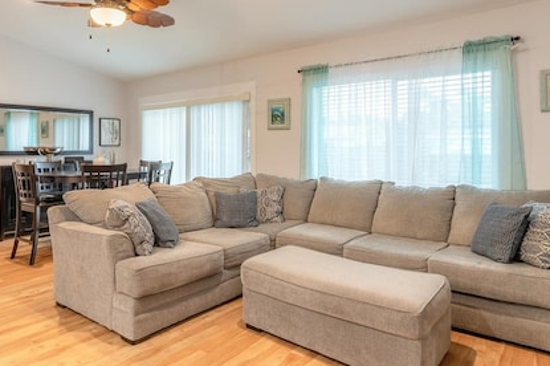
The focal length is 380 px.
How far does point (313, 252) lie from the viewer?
2.81 m

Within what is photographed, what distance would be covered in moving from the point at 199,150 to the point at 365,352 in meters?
4.00

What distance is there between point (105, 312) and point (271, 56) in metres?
3.46

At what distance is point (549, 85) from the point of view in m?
3.22

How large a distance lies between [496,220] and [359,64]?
2049mm

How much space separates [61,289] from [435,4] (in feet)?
12.5

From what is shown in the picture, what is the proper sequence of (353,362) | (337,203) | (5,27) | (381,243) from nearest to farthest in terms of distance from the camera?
(353,362)
(381,243)
(337,203)
(5,27)

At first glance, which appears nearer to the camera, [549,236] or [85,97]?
[549,236]

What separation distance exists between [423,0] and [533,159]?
1.59 metres

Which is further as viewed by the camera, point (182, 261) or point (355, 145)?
point (355, 145)

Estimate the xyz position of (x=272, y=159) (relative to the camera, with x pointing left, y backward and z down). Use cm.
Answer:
(5, -482, -31)

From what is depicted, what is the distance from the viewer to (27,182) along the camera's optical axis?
411 centimetres

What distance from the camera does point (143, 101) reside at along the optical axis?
630 cm

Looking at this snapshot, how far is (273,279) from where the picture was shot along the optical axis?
2473 mm

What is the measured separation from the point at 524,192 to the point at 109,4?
3.41 metres

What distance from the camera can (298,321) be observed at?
2415 mm

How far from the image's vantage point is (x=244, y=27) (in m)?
4.02

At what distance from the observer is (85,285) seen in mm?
2619

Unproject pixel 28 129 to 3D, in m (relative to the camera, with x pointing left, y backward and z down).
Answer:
(3.61, -5.24, -0.78)

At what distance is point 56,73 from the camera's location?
551 cm

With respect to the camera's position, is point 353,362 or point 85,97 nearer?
point 353,362

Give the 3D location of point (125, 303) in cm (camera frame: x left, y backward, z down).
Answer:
(94, -239, 74)

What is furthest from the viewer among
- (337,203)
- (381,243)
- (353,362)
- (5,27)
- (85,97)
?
(85,97)
